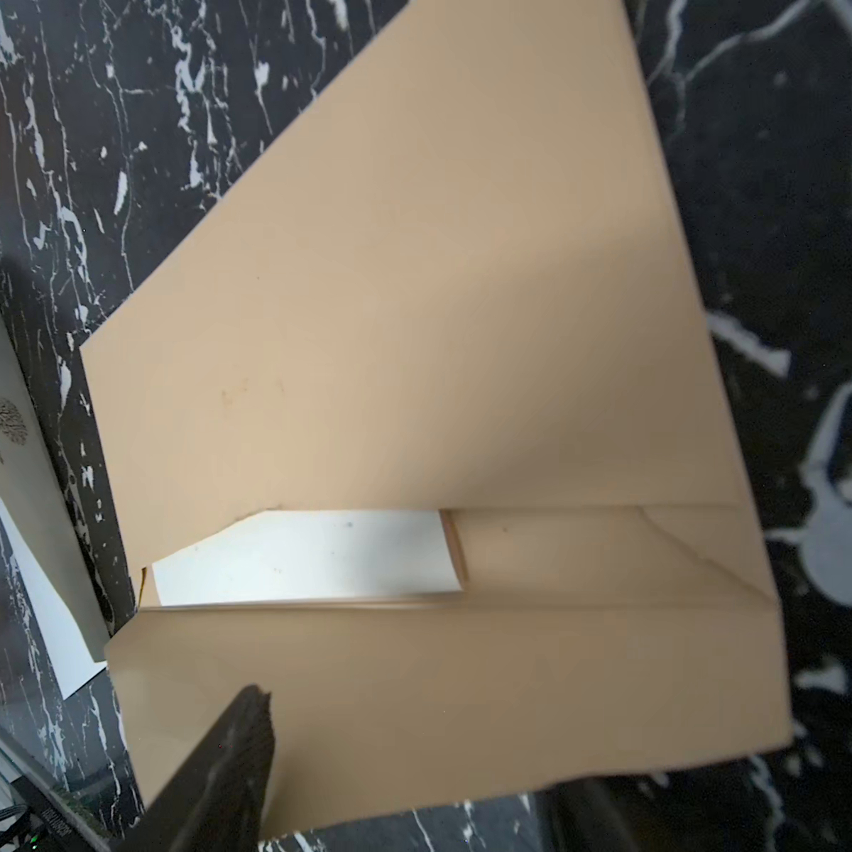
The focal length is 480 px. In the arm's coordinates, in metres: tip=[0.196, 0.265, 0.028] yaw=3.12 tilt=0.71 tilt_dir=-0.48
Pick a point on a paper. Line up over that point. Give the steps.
Paper: pixel (309, 556)
Spot straight below the gripper: (453, 657)
Error right in the picture ≈ -0.046 m
Error up in the picture ≈ 0.011 m
Picture right, in the arm's axes = (cos(yaw), sin(yaw)) = (cos(3.12), sin(3.12)) = (-1.000, 0.022)
Picture up, in the arm's axes = (-sin(yaw), cos(yaw)) = (-0.022, -1.000)
Move = error right · picture right + error up · picture up = -0.046 · (-1.000, 0.022) + 0.011 · (-0.022, -1.000) = (0.046, -0.012) m
Target = tip + move = (0.196, 0.265) + (0.046, -0.012) = (0.242, 0.253) m
Length of the move = √(0.046² + (-0.012)²) = 0.048 m
Lined up before the move (within 0.02 m)? 0.048 ≥ 0.02, so no
